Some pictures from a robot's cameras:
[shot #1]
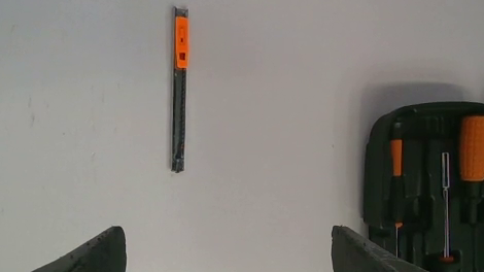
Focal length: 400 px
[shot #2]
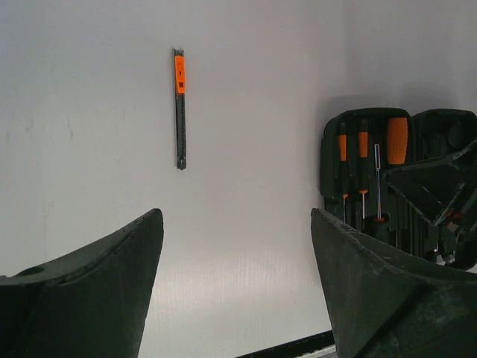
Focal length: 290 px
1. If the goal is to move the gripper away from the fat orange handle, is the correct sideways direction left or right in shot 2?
Left
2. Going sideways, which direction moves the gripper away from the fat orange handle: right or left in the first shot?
Left
